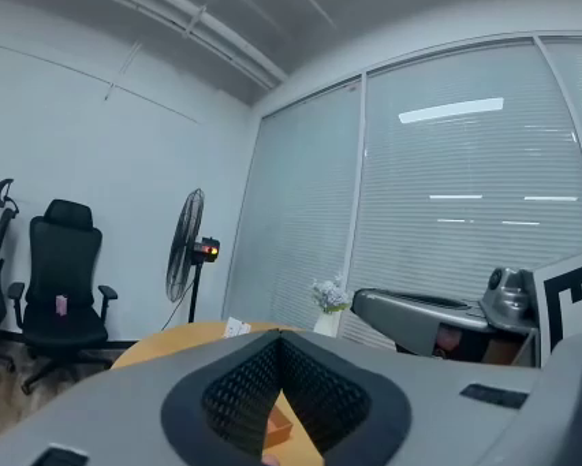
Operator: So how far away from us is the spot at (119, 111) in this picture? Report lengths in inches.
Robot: Approximately 49.3 in
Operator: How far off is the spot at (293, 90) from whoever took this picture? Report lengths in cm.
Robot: Approximately 173.1 cm
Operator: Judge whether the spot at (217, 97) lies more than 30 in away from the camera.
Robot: Yep
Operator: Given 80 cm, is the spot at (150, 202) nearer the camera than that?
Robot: Nope
